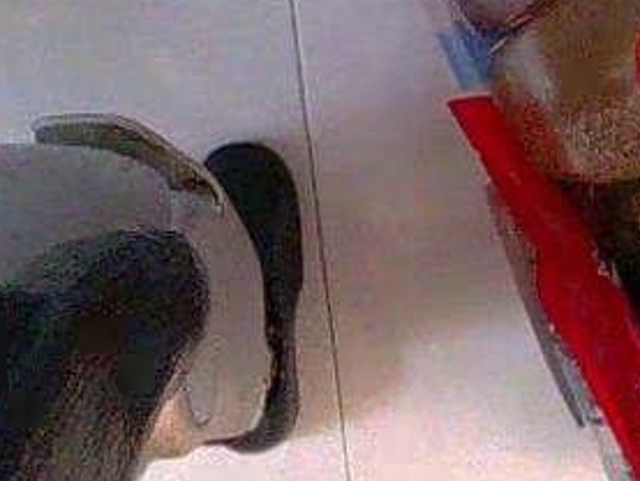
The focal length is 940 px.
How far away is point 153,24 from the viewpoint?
24.46 inches

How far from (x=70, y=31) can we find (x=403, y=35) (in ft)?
0.717

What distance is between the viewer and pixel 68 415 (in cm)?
7.6

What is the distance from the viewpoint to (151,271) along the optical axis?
9.7 centimetres

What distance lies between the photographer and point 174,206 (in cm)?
29.2

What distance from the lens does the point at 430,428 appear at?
64.6 cm

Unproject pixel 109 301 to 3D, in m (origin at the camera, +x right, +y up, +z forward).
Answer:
(-0.018, -0.005, 0.085)

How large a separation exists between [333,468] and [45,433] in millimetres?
598

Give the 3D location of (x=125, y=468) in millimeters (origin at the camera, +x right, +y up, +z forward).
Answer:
(-19, -22, 95)

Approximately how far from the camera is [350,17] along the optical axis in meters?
0.612

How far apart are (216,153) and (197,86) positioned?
46mm

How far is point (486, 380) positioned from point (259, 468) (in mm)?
164

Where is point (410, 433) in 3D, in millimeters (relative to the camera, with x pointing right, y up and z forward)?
(62, -131, 647)

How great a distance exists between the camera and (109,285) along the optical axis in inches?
3.39

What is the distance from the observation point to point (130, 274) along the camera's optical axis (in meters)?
0.091

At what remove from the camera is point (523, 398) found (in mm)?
640

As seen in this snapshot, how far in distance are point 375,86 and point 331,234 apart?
10.3cm
